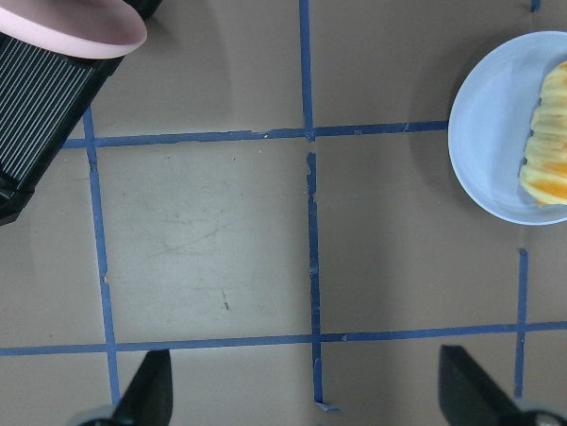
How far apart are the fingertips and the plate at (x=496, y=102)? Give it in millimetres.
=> Close to 425 millimeters.
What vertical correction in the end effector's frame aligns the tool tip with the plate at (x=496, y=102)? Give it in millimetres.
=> It's 128 millimeters up.
